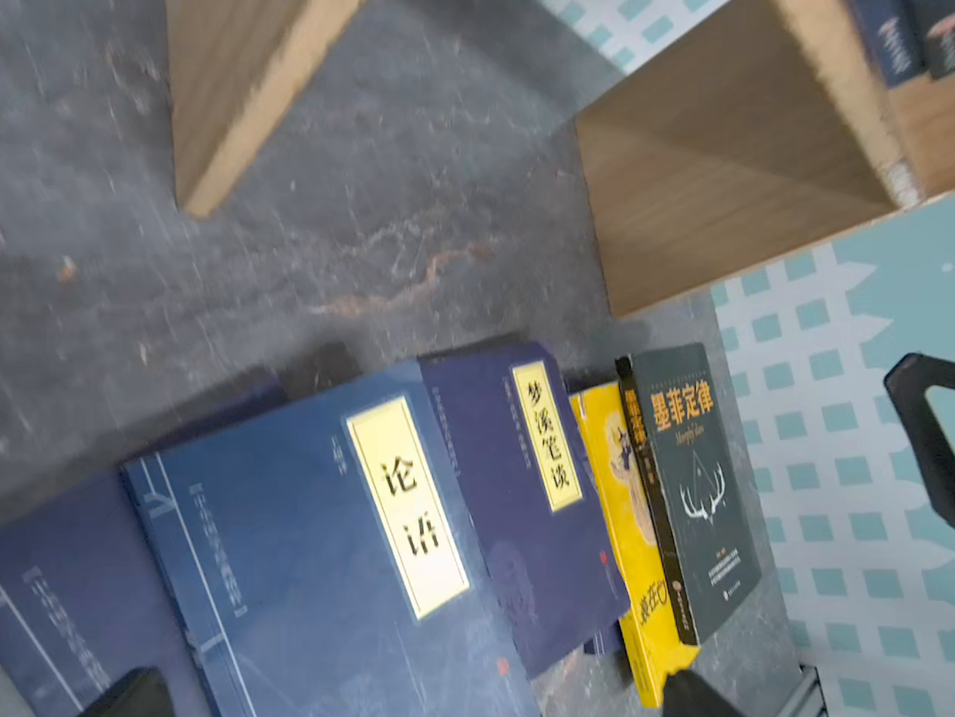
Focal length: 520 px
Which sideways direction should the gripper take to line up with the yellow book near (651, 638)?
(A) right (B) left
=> (A) right
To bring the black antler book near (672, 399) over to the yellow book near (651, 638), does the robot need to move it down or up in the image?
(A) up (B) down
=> (B) down
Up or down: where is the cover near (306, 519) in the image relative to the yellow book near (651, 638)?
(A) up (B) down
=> (A) up
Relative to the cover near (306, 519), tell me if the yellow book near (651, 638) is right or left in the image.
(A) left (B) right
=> (B) right
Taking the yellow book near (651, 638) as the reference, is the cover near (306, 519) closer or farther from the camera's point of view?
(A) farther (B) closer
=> (B) closer
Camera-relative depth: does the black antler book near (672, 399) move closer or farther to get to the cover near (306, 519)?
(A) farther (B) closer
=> (B) closer
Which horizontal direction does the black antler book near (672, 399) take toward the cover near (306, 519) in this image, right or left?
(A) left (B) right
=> (A) left
